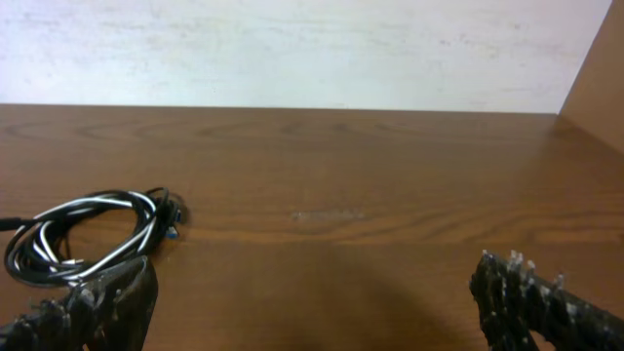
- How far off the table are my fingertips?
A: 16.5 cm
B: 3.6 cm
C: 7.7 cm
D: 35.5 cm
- A
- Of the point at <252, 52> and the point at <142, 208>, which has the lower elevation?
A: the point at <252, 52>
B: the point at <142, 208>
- B
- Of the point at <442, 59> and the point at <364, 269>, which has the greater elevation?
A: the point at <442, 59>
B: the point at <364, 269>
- A
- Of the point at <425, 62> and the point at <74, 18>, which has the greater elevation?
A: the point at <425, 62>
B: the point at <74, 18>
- B
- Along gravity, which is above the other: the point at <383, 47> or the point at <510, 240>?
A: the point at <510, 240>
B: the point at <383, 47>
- B
